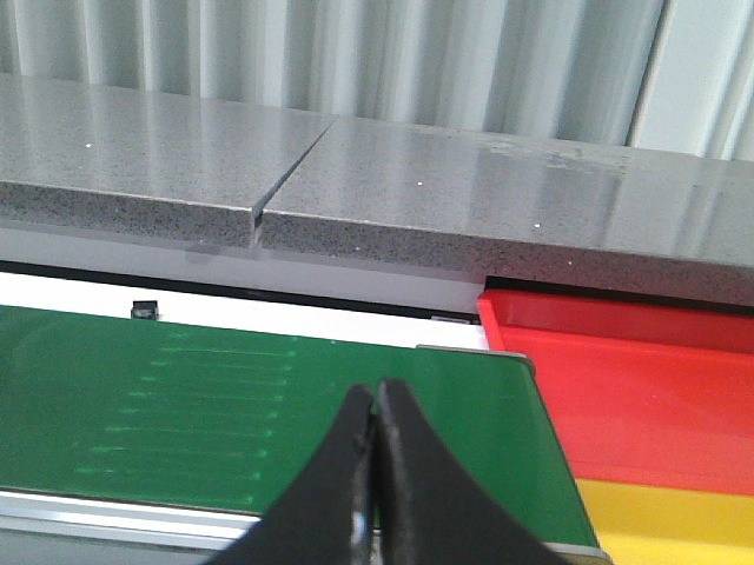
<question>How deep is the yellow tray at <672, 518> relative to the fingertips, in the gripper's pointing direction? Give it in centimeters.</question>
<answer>For the fingertips to be even with the yellow tray at <672, 518>, the arm must advance 17.1 centimeters.</answer>
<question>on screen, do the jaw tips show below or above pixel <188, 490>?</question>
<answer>The jaw tips appear above pixel <188, 490> in the picture.</answer>
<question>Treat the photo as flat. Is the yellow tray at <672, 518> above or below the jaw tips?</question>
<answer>The yellow tray at <672, 518> appears below the jaw tips in the photo.</answer>
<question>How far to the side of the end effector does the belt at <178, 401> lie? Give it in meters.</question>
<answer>The side offset from the fingertips to the belt at <178, 401> works out to 0.107 meters to the left.</answer>
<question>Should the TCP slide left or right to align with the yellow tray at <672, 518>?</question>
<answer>Compared with the jaws, the yellow tray at <672, 518> is off to the right.</answer>
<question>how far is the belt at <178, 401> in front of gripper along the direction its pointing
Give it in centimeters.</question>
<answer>The approach depth from the fingertips to the belt at <178, 401> is about 16.5 centimeters.</answer>
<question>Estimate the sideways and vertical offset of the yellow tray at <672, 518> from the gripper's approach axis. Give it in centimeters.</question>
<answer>The in-plane displacement from the gripper axis to the yellow tray at <672, 518> amounts to 17.0 centimeters to the right and 18.4 centimeters down.</answer>
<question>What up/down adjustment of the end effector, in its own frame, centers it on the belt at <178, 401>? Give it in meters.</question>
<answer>The up/down offset of the belt at <178, 401> from the tool axis, in the end effector's frame, is 0.103 meters down.</answer>
